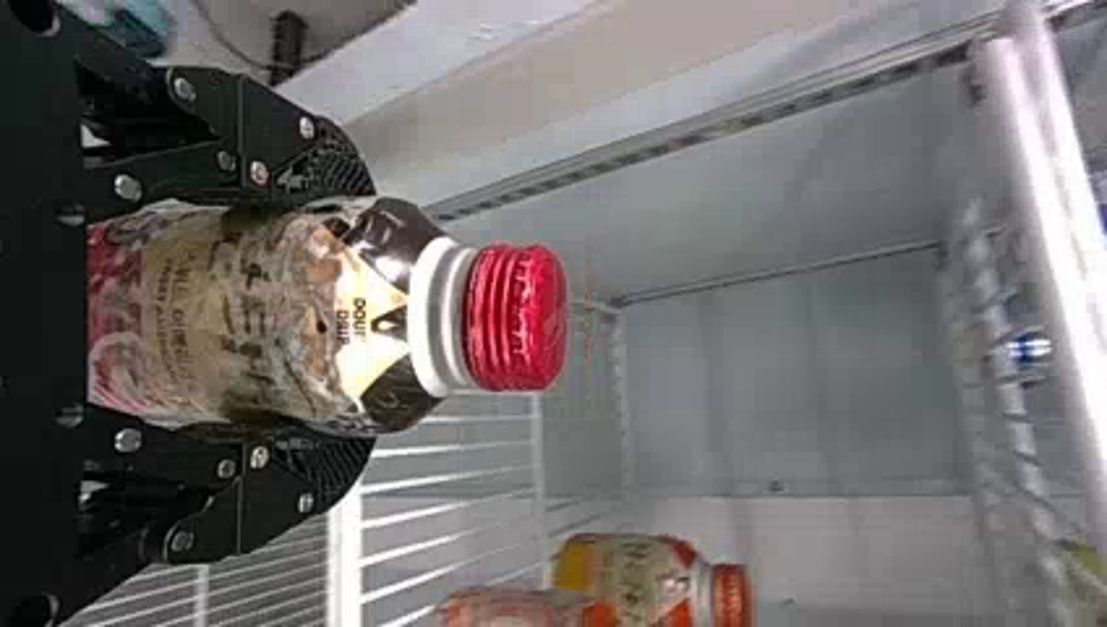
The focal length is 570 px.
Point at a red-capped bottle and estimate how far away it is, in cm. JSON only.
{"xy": [317, 314], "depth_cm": 12.4}
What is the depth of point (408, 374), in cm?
13.0
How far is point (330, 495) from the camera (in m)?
0.147
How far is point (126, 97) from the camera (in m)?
0.103
